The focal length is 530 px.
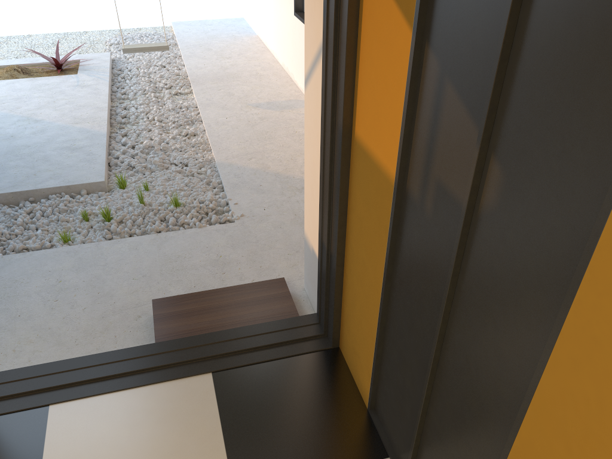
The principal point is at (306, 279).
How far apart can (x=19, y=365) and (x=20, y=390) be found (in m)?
0.35

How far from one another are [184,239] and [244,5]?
10.4 meters

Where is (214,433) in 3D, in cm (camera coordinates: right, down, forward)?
(-35, 60, 205)

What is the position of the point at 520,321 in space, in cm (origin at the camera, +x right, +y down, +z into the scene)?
(43, 8, 106)

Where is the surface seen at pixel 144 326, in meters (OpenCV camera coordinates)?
(-0.83, 0.24, 2.71)

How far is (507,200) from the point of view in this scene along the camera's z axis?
1040 millimetres

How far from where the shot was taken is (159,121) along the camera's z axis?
16.2 ft

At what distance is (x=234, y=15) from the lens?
36.4ft

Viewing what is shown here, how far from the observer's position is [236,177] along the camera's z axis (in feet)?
13.1

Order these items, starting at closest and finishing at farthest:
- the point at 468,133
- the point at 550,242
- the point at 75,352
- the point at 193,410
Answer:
the point at 550,242
the point at 468,133
the point at 193,410
the point at 75,352

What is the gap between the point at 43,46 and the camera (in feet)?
22.8

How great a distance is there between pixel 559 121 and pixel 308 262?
1.94 m

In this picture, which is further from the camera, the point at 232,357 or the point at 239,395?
the point at 232,357

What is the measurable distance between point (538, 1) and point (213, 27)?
754 centimetres

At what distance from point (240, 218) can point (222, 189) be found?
0.51 metres

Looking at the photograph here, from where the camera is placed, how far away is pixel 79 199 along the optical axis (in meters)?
3.73

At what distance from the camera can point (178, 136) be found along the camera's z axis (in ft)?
15.2

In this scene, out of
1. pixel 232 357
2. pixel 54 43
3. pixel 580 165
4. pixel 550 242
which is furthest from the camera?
pixel 54 43

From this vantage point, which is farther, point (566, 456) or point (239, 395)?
point (239, 395)

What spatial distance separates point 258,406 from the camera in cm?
216

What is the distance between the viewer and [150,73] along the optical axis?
601 centimetres

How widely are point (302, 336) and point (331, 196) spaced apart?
29.1 inches

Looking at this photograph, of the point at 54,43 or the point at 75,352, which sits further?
the point at 54,43
